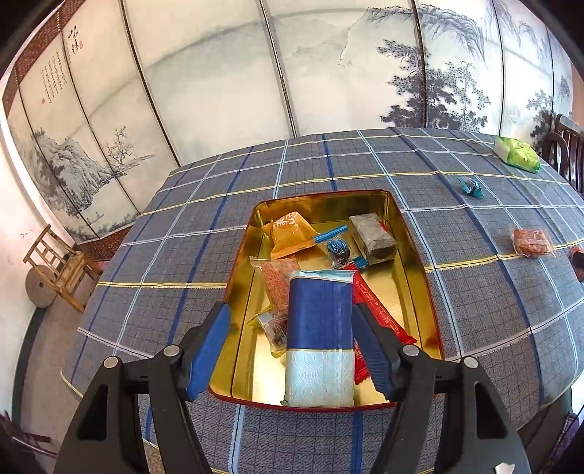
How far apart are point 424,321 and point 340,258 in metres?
0.12

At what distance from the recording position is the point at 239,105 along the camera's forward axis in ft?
2.15

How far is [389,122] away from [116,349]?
0.95 m

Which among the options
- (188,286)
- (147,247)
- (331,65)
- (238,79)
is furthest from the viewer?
(238,79)

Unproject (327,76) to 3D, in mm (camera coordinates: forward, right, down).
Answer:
(568, 121, -562)

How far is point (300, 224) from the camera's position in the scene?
0.27m

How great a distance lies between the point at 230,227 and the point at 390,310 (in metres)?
0.26

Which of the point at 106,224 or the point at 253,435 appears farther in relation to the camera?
the point at 106,224

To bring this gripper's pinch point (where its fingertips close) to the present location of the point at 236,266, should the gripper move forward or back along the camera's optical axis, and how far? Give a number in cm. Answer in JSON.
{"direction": "forward", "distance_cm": 9.1}

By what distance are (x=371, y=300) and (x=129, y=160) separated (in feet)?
3.86

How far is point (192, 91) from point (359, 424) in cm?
93.9

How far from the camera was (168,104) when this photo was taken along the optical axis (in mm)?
627

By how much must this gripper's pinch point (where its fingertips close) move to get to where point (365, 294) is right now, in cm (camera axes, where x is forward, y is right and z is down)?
(7.6, 7.2, 1.0)

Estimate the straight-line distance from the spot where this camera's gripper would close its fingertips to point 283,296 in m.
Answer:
0.07

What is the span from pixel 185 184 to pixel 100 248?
141.9cm

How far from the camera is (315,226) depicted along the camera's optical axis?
308mm

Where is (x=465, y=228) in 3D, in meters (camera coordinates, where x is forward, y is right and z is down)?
(0.250, 0.251, -0.029)

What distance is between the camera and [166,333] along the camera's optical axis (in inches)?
9.16

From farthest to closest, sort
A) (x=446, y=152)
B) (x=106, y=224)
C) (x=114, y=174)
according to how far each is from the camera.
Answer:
(x=106, y=224) > (x=114, y=174) > (x=446, y=152)

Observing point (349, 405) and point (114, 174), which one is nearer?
point (349, 405)

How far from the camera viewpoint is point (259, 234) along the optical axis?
0.29 meters

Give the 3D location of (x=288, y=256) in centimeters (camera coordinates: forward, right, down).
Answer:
(27.5, -0.2, 1.0)

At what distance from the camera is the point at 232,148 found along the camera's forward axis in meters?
0.78

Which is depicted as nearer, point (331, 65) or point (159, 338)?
point (159, 338)

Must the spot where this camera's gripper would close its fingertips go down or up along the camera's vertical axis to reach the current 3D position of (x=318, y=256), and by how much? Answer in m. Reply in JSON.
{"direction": "up", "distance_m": 0.025}

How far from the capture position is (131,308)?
272 millimetres

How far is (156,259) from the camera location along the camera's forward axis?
0.34 metres
